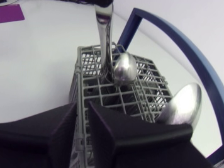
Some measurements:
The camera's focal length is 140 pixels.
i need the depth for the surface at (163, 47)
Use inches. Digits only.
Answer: 26.5
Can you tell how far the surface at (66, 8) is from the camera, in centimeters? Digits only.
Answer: 67.3
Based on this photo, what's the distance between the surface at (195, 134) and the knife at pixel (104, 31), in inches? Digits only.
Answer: 15.3
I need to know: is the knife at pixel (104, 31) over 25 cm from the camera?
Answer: No.
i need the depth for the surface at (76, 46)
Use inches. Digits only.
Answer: 17.4
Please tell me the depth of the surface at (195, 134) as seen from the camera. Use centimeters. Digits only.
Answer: 34.1
